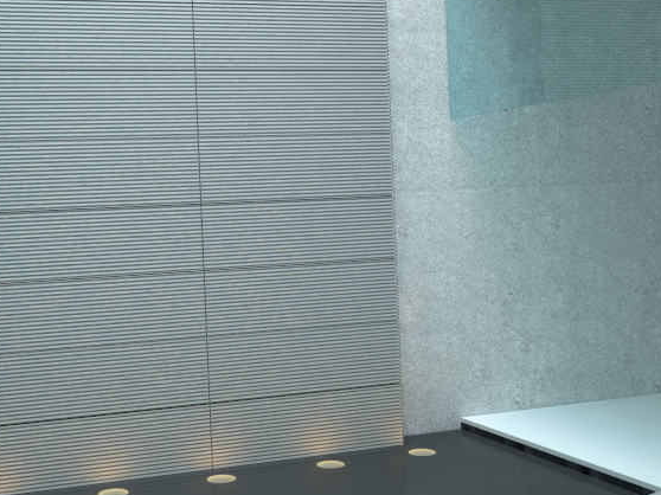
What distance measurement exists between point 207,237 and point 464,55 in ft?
5.41

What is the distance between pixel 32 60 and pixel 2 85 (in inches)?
6.8

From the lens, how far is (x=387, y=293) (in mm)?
5230

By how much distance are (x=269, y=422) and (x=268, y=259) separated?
0.77m

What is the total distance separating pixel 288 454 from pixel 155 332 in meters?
0.89

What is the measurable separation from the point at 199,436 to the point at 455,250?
5.55ft

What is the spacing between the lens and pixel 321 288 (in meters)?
5.10

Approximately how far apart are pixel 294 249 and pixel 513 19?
1.49m

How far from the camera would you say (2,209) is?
177 inches

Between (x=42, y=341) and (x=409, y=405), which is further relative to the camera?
(x=409, y=405)

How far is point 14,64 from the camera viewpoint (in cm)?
448

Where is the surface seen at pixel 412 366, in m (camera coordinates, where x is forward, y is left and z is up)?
(5.51, -0.42, -0.62)

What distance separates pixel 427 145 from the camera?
551 cm

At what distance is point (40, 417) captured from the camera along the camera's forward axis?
180 inches

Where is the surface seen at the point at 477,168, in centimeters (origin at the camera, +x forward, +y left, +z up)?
(563, -78, 42)

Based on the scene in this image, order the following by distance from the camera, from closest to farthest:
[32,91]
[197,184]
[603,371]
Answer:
[32,91], [197,184], [603,371]

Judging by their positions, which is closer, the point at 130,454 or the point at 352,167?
the point at 130,454

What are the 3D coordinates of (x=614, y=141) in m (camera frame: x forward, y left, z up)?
(5.97, -1.57, 0.59)

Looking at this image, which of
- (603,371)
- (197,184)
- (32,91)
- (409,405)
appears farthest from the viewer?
(603,371)

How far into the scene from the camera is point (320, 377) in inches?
201

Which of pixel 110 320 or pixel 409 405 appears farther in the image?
pixel 409 405

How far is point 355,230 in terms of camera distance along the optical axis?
16.9 ft

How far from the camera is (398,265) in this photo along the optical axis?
5.47 metres
